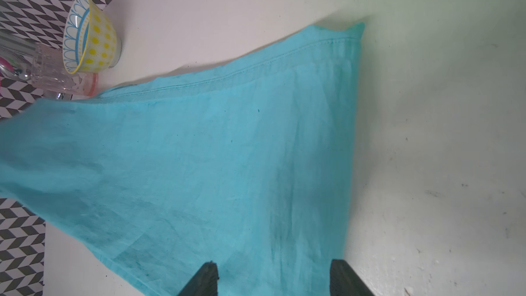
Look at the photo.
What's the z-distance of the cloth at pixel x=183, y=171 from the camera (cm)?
22 centimetres
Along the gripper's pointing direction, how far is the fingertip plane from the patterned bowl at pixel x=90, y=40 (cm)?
27 centimetres
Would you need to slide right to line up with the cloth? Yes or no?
no
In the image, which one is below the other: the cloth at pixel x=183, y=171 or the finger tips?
the finger tips
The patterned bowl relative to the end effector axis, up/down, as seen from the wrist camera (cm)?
up 10 centimetres
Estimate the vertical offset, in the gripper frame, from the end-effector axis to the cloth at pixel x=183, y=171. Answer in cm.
down 3 centimetres
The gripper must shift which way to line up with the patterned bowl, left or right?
left
